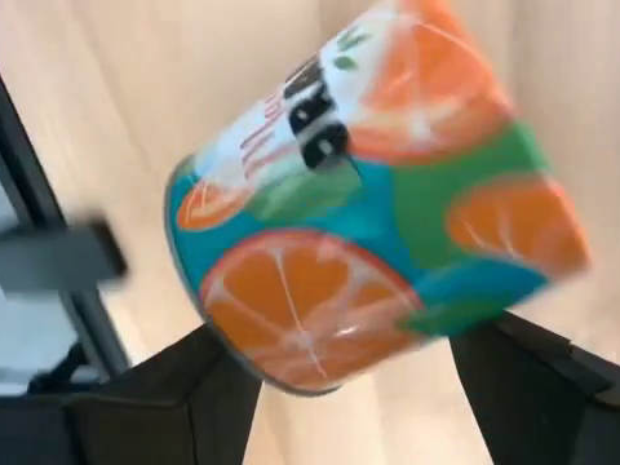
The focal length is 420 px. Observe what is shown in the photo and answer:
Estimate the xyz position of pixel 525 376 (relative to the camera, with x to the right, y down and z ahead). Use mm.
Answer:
(37, 25, 71)

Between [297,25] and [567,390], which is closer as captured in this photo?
[567,390]

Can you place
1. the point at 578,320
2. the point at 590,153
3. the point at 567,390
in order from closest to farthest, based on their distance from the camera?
the point at 567,390, the point at 590,153, the point at 578,320

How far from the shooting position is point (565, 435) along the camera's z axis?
6.2 cm

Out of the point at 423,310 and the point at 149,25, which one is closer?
the point at 423,310

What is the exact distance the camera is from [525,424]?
2.83 inches

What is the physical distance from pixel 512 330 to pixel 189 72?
105 millimetres

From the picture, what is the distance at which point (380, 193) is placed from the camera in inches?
2.47

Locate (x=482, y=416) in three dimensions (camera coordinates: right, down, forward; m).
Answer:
(0.037, 0.039, 0.087)

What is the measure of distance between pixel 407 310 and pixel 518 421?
0.101 ft

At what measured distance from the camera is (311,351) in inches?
2.84

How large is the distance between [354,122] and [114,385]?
0.174 ft

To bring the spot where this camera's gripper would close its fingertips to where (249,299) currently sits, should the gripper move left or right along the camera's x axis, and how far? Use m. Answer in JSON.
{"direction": "left", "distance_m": 0.024}

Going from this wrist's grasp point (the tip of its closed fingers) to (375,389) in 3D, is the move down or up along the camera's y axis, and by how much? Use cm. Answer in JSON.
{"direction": "down", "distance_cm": 4.0}

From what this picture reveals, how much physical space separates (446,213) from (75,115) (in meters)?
0.123

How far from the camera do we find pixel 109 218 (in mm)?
149

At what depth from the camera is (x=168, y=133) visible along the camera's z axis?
0.425ft

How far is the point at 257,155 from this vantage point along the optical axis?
7.1cm

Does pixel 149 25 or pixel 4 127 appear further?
pixel 4 127

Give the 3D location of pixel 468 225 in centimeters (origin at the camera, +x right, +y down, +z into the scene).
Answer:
(2.4, -0.1, 6.2)

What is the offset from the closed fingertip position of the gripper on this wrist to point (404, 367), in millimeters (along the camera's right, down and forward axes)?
(20, 29, 41)

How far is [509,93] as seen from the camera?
103 millimetres

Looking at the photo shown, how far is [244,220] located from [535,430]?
60 millimetres

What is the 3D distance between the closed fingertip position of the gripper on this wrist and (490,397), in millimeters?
37

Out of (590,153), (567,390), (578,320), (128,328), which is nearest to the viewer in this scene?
(567,390)

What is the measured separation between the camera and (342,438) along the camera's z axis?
0.174 metres

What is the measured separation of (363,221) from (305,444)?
0.150 meters
